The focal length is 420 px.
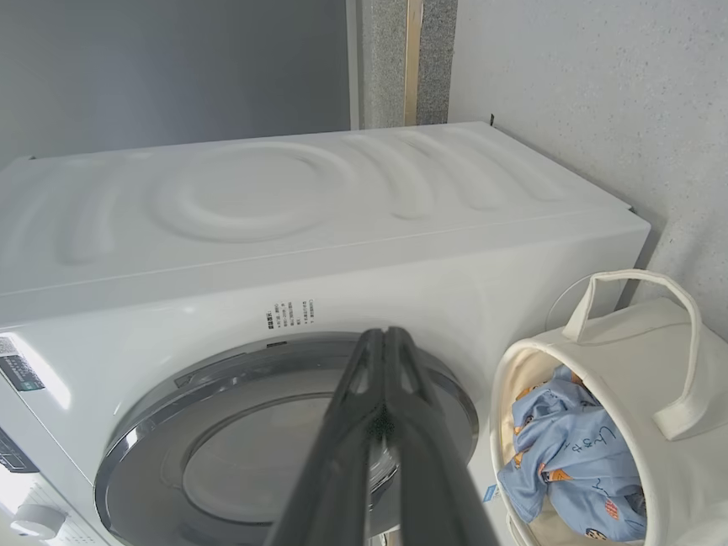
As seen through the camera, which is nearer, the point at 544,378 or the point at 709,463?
the point at 709,463

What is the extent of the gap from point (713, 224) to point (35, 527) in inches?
36.99

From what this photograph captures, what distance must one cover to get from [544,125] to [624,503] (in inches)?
24.97

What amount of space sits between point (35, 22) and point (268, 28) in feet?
1.733

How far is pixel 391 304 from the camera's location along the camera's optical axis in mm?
472

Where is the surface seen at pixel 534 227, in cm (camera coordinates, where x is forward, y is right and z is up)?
(50.5, 20.9, 5.6)

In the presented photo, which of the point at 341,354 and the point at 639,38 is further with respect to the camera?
the point at 639,38

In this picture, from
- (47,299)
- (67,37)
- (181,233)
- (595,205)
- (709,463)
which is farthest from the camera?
(67,37)

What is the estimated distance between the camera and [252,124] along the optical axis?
1255 mm

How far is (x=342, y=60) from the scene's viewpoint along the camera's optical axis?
4.191ft

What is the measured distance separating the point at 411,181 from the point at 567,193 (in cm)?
23.1

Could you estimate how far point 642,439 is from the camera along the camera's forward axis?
31.8cm

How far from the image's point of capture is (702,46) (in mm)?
468

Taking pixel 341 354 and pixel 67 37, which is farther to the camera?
pixel 67 37

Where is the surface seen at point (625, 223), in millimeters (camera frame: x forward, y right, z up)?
(521, 339, 65)

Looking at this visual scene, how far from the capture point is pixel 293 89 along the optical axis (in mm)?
1259

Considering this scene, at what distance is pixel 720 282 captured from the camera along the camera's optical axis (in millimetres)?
461

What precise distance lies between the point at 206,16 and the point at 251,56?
0.439 ft

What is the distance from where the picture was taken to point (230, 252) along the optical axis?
446 millimetres

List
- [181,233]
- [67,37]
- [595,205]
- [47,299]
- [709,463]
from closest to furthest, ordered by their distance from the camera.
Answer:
1. [709,463]
2. [47,299]
3. [181,233]
4. [595,205]
5. [67,37]

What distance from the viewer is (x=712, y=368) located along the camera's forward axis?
1.292 ft

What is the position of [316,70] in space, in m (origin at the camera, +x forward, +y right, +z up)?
(1.263, -0.135, 0.586)

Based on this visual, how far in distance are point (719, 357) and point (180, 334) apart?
57.4 cm
